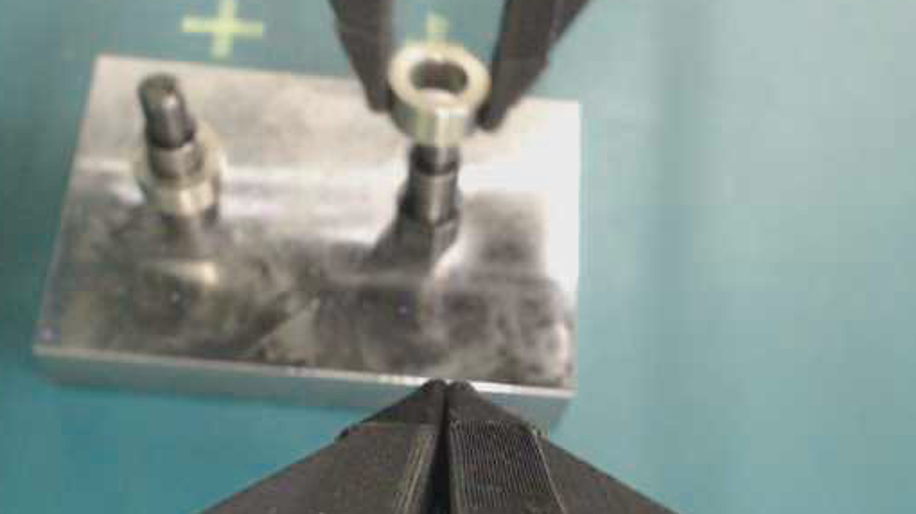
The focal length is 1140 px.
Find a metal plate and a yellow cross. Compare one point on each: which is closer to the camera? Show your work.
Metal plate: pixel (273, 301), depth ≈ 32.4 cm
Yellow cross: pixel (227, 27), depth ≈ 38.8 cm
Depths: 32.4 < 38.8
Closer: metal plate
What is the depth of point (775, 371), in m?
0.355
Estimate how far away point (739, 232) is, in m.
0.374
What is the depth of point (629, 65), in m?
0.397
